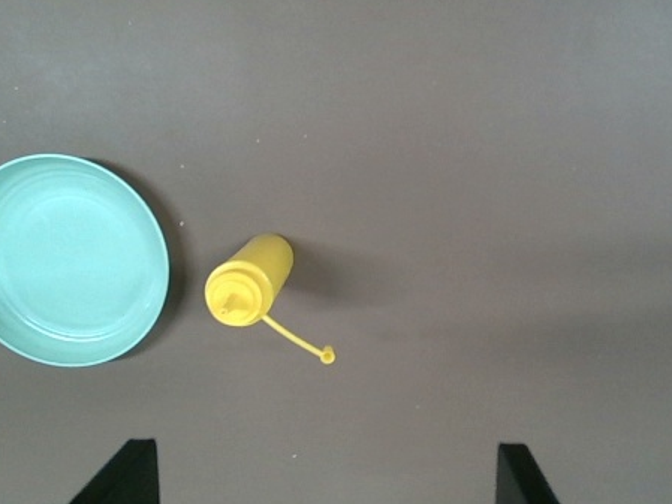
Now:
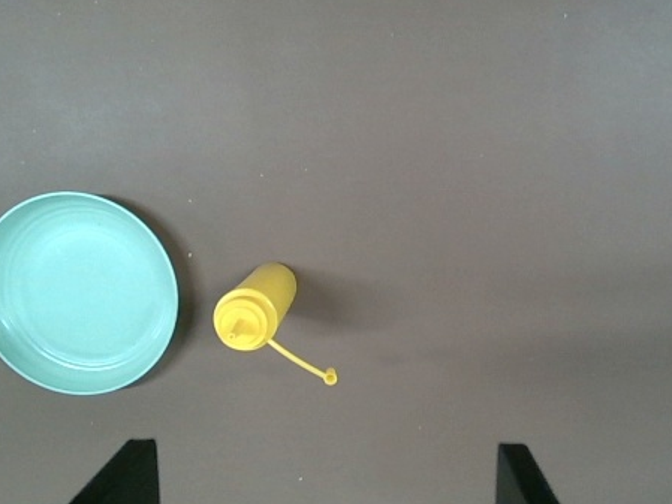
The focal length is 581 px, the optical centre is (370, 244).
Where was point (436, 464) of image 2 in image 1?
[434, 444]
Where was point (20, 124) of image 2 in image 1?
[1, 81]
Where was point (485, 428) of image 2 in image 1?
[485, 408]
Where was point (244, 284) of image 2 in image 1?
[238, 256]
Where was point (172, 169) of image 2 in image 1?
[164, 133]
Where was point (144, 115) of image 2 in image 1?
[134, 74]
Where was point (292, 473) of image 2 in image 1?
[286, 450]
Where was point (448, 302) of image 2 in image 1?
[451, 279]
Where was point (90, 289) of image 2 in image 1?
[77, 257]
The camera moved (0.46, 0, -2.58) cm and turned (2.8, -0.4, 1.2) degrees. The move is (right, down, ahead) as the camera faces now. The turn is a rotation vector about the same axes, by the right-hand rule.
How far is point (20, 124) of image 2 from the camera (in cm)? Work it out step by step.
Same point in image 1: (1, 81)
Lens distortion: small
With the camera's turn undone = (1, 81) rotated by (-2.8, 0.4, -1.2) degrees = (8, 119)
Disparity in x = 8 - 20 = -12 px
Pixels from centre = 8 - 370 = -362 px
Depth = (focal length × move right - pixels from centre × move ahead) / disparity = (581 × 0.46 - (-362) × (-2.58)) / (-12) = (267.26 - 933.96) / (-12) = -666.7 / (-12) = 55.6 cm
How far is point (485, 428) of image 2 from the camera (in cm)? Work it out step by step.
Same point in image 1: (485, 408)
Lens distortion: small
With the camera's turn undone = (485, 408) rotated by (-2.8, 0.4, -1.2) degrees = (495, 437)
Disparity in x = 495 - 485 = 10 px
Pixels from centre = 495 - 370 = 125 px
Depth = (focal length × move right - pixels from centre × move ahead) / disparity = (581 × 0.46 - 125 × (-2.58)) / 10 = (267.26 - (-322.5)) / 10 = 589.76 / 10 = 59.0 cm
